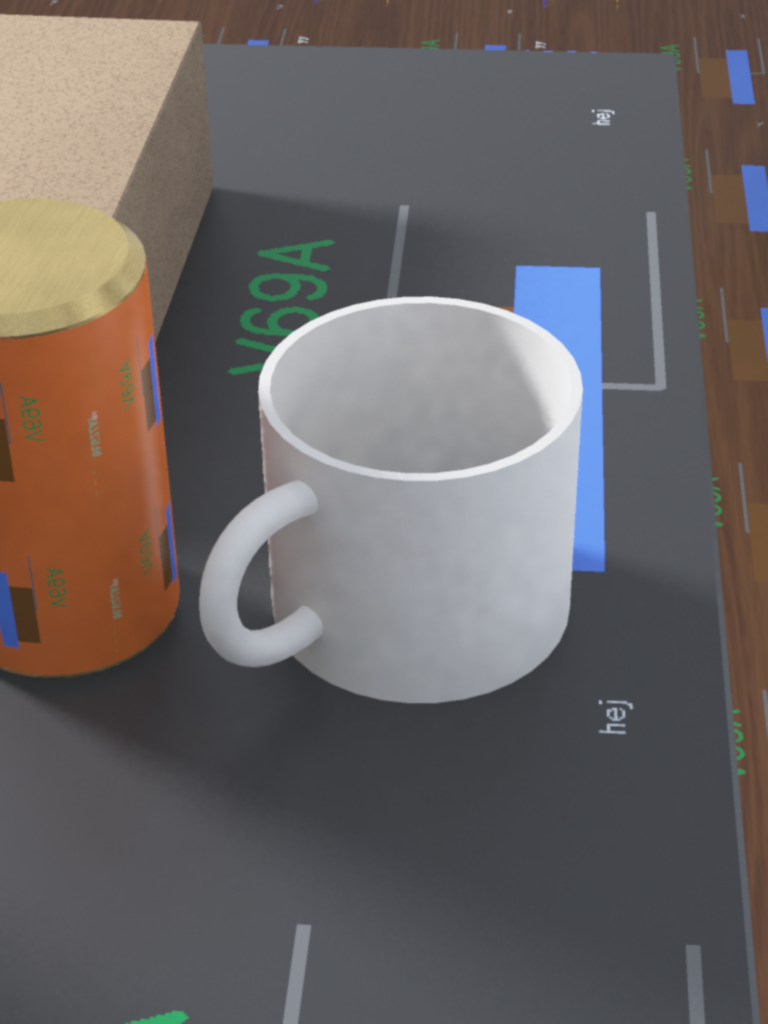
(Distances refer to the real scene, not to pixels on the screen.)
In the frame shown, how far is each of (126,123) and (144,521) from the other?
0.193 m

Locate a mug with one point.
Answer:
(406, 543)

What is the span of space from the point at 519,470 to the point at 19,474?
0.425ft

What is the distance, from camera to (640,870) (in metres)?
0.502

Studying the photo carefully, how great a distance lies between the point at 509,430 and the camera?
586 millimetres

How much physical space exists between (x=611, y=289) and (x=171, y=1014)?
349mm

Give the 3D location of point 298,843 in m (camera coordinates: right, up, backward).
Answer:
(-0.022, -0.086, -0.511)

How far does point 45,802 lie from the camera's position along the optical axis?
0.524m

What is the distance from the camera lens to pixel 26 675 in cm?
55.7

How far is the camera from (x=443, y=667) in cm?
54.4

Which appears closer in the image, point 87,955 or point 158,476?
point 87,955

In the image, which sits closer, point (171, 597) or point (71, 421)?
point (71, 421)

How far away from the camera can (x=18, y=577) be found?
534 mm

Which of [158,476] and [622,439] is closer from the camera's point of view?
[158,476]

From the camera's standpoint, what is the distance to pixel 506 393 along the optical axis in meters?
0.579

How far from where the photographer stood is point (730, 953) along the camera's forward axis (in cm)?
48.1

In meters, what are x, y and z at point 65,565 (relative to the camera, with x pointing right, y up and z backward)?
(-0.086, -0.014, -0.532)

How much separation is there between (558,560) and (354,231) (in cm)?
24.8
